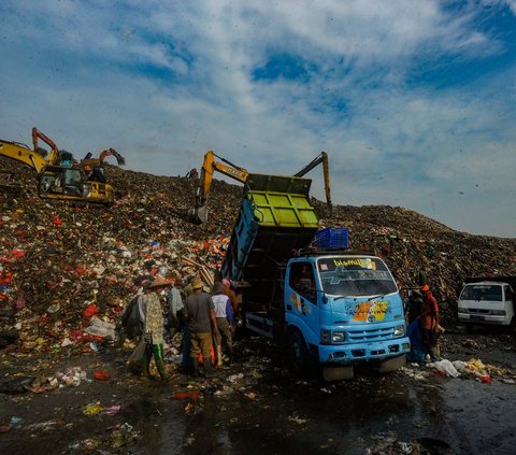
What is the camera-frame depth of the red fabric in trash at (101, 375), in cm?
651.2
